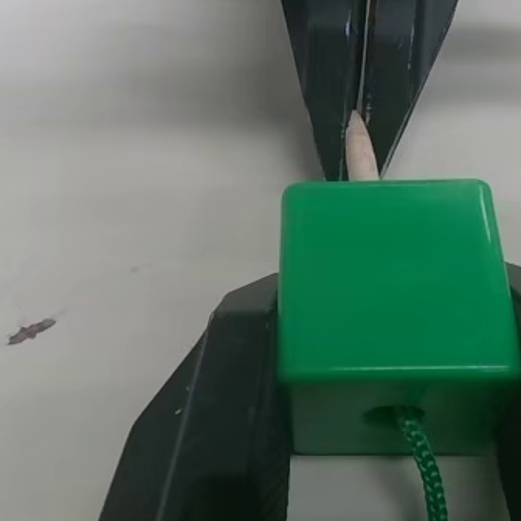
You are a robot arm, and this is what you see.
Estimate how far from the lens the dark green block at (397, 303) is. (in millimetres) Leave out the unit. 73
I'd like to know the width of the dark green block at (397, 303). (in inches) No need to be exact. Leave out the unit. 1
